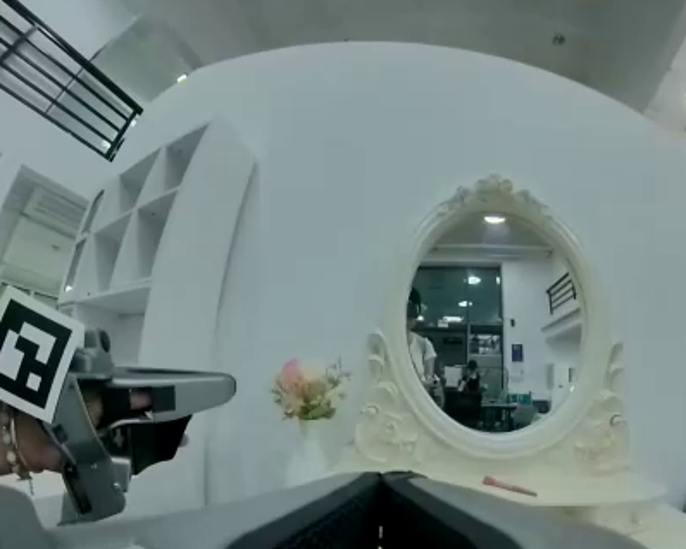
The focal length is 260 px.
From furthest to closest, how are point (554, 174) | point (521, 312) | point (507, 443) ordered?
1. point (554, 174)
2. point (521, 312)
3. point (507, 443)

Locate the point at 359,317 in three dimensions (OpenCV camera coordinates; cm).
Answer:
(4.2, 11.1, 67.5)

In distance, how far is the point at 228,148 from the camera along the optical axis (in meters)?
0.94

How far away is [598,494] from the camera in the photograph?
0.23 metres

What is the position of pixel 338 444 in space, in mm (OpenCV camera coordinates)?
(-21, 420, 559)

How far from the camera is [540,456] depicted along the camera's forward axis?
36.6 cm

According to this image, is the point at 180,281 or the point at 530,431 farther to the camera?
the point at 180,281

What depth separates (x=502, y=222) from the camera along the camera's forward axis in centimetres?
66.3

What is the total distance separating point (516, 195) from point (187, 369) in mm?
1043

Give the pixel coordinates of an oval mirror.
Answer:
(497, 329)

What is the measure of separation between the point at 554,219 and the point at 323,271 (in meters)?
0.65

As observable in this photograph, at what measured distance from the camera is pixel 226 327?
813mm

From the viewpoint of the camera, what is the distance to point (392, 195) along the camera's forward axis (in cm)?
79.6

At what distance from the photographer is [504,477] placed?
14.58 inches

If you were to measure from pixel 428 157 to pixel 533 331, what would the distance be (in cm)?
62.1

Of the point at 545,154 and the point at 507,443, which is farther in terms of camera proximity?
the point at 545,154

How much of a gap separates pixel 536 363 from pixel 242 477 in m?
0.89

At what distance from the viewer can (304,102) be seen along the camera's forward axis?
118.1 centimetres
